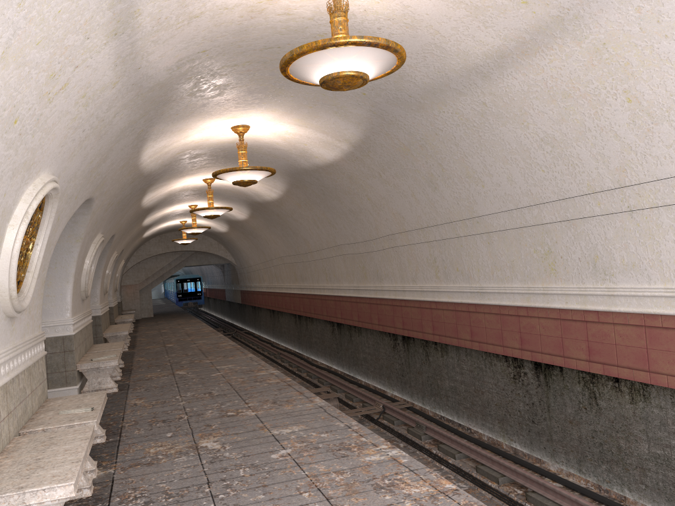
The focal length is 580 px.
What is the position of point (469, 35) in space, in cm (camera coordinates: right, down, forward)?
(122, -200, 539)

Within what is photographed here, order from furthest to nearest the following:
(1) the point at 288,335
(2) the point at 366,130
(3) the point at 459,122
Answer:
1. (1) the point at 288,335
2. (2) the point at 366,130
3. (3) the point at 459,122

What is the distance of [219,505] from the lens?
426cm

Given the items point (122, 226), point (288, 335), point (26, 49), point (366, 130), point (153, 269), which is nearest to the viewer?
point (26, 49)

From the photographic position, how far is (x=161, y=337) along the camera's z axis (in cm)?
1793

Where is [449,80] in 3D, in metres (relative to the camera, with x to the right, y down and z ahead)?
(1.19, -1.85, 6.23)

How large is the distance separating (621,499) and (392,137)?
5.16 m

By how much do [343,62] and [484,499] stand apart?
5.12m

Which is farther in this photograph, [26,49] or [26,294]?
[26,294]

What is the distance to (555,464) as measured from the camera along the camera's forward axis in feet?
23.4

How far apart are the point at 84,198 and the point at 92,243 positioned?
129 inches

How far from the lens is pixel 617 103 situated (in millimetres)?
5011

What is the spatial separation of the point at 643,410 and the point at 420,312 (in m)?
4.66

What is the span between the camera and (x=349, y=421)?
624 centimetres

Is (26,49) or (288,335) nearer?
(26,49)

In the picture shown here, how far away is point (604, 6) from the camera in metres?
4.37

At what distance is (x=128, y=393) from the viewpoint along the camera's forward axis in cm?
901

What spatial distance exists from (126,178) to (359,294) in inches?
226

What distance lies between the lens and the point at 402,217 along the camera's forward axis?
9.90 metres

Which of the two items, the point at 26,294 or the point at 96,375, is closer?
the point at 26,294

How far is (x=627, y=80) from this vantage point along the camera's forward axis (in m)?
4.78

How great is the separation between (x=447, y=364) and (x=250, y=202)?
8.73 metres

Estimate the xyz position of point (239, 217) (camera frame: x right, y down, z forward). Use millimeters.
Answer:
(-3261, -1175, 19475)
